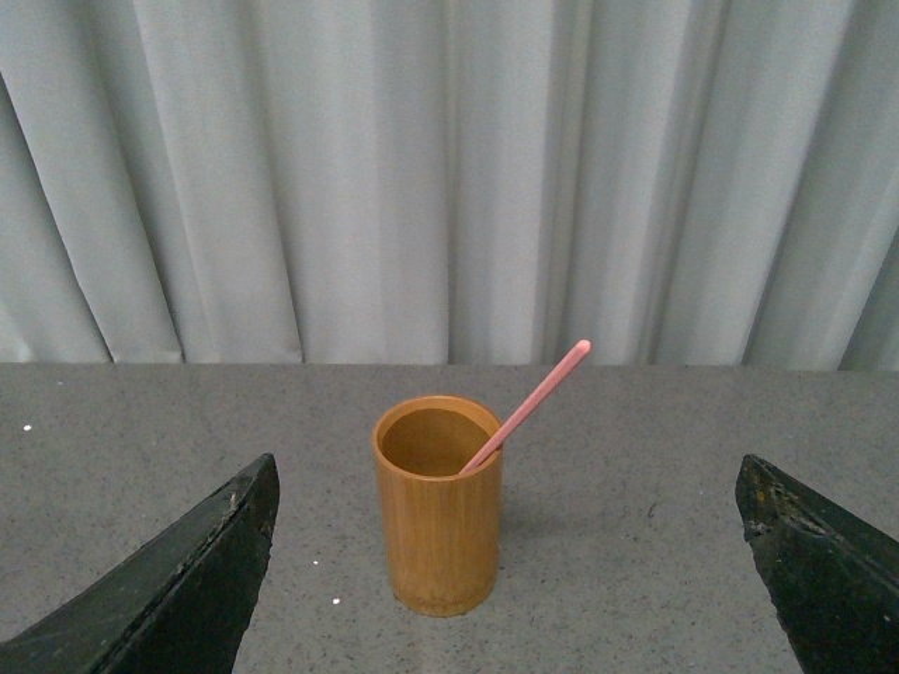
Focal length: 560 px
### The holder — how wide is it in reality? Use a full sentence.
The holder has a width of 7.3 centimetres.

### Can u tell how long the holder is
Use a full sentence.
Physically, the holder is about 14.8 centimetres in length.

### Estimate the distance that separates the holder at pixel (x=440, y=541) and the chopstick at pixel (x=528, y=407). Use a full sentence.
The actual distance between the holder and the chopstick is close to 10.5 centimetres.

